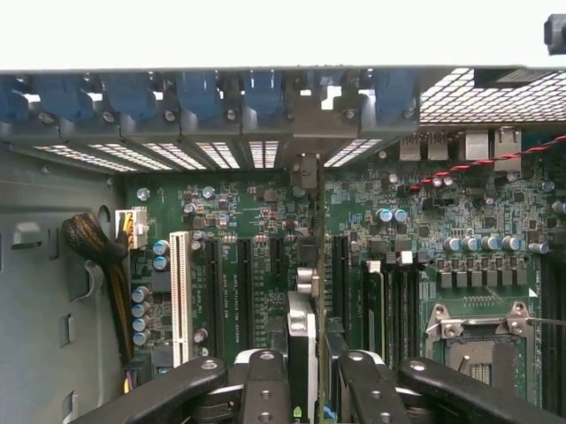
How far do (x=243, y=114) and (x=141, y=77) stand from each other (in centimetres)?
3.3

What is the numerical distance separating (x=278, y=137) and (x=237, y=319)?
0.142 meters

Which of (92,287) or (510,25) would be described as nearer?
(510,25)

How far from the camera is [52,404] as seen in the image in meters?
0.154

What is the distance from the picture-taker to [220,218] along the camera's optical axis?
0.742 ft

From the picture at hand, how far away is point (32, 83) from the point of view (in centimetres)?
10.8

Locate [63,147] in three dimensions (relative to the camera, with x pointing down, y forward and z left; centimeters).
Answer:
(-2.6, 13.3, 8.4)

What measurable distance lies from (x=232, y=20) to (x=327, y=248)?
0.170m

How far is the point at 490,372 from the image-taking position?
0.765ft

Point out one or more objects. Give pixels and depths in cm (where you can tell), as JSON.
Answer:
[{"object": "green motherboard", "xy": [240, 221], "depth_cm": 22.7}, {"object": "open CPU socket", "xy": [478, 345], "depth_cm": 23.2}, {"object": "braided cable", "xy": [98, 247]}, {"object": "gpu", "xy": [302, 321]}]

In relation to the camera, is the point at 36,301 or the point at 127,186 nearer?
the point at 36,301

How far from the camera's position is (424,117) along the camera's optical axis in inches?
7.23

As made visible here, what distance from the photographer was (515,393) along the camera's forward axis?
0.234 m

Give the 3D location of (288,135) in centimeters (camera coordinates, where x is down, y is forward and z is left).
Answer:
(-2.9, 12.4, -0.2)

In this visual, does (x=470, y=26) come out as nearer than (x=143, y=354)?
Yes

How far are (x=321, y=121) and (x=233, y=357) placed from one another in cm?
17.0

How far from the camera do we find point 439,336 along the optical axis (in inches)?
9.10

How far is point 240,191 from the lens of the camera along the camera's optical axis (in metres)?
0.227
